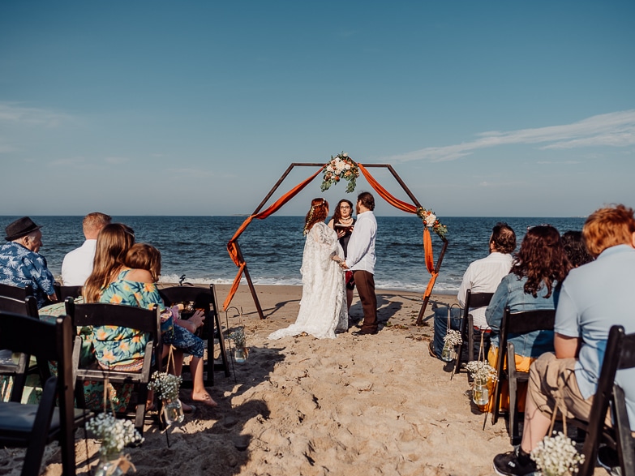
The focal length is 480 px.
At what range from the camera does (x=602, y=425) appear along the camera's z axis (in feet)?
7.68

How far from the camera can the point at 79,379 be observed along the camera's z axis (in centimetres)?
328

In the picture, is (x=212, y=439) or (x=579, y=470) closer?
(x=579, y=470)

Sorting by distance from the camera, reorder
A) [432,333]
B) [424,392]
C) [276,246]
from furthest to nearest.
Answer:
[276,246]
[432,333]
[424,392]

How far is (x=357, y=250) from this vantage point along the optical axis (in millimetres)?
7196

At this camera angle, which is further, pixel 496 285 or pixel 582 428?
pixel 496 285

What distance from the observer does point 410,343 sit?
6479mm

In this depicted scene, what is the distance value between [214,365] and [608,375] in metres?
3.78

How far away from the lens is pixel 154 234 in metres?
45.5

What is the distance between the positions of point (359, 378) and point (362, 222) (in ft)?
9.04

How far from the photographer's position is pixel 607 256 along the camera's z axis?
2.52 metres

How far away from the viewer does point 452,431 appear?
3688mm

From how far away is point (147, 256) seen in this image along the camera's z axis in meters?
3.64

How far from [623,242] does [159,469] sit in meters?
3.09

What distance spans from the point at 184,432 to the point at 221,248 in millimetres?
25993

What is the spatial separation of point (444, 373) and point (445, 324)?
53 cm

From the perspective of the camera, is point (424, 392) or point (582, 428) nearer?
point (582, 428)

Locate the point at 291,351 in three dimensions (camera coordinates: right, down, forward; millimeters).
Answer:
(-319, 1405, 5997)

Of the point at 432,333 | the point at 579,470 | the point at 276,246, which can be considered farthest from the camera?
the point at 276,246

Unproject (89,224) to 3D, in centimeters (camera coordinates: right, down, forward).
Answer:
(-234, -14, 506)

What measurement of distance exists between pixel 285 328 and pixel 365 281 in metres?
1.43

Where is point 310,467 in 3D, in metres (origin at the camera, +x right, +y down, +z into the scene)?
(-0.05, 1.51, 3.18)

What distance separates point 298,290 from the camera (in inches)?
489
